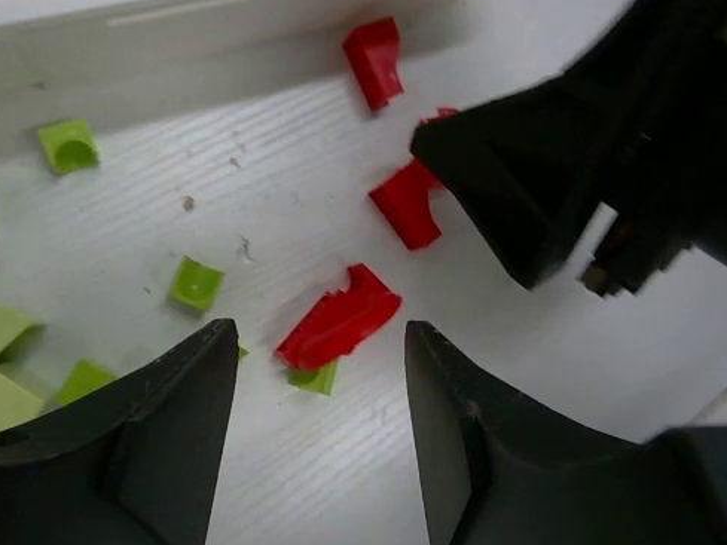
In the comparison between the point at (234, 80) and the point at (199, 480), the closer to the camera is the point at (199, 480).
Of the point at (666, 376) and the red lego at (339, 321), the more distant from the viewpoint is the point at (666, 376).
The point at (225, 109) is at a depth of 23.0 cm.
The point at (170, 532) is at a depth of 9.4 cm.
